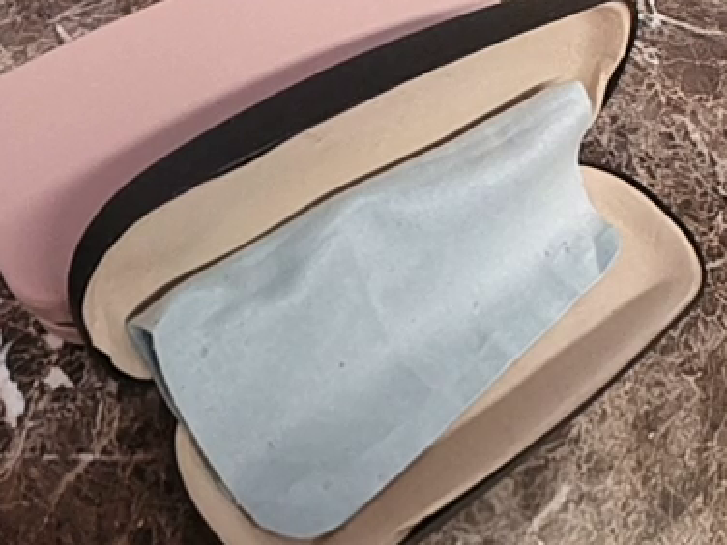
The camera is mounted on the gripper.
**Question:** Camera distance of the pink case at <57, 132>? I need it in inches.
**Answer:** Around 5.7 inches.

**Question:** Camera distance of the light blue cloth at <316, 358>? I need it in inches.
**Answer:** Around 6.0 inches.

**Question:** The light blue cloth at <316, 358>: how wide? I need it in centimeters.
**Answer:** My estimate is 6.2 centimeters.

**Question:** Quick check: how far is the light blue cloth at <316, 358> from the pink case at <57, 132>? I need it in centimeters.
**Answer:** Approximately 8.3 centimeters.

